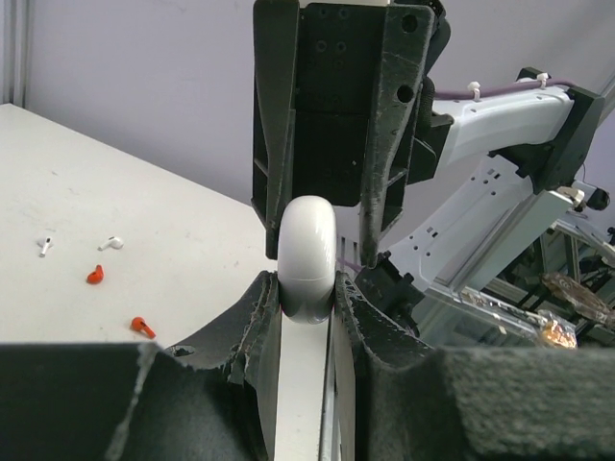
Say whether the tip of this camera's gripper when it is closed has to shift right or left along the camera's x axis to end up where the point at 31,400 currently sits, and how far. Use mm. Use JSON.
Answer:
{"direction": "left", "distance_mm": 24}

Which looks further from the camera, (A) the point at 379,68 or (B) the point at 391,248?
(B) the point at 391,248

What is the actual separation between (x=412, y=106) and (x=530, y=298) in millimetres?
2107

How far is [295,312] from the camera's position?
0.131 meters

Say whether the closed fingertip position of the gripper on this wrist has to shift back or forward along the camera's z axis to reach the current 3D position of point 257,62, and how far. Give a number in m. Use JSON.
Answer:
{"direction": "forward", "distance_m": 0.021}

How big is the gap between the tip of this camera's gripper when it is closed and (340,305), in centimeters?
4.5

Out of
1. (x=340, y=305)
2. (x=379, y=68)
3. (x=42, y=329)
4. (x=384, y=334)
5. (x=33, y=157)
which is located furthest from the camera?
(x=33, y=157)

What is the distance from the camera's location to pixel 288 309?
0.430 ft

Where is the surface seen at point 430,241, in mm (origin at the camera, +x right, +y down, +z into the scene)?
(160, 10, 489)

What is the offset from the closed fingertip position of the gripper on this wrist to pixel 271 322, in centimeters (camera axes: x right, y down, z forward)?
(-0.9, 0.5, -5.2)

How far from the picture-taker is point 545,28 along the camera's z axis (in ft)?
2.018

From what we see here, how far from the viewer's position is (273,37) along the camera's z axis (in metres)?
0.171

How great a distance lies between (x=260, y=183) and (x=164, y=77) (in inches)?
24.82

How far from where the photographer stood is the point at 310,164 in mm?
205

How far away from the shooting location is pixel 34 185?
565mm

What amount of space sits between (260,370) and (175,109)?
769 millimetres

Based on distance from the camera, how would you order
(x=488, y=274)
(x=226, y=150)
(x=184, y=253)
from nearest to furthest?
(x=184, y=253) < (x=226, y=150) < (x=488, y=274)

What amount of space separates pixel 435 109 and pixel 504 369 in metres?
0.337

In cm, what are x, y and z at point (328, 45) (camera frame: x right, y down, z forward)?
(1.0, -9.2, 18.2)

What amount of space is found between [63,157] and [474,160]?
0.765 meters

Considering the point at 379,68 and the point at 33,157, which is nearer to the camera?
the point at 379,68

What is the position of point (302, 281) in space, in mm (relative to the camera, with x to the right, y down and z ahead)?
(-2, 16, 125)

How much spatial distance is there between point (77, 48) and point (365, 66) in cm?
75.4

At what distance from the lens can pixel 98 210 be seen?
0.580 m

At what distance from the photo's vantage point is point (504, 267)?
85.2 cm

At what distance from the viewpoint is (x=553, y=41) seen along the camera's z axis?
0.623 m
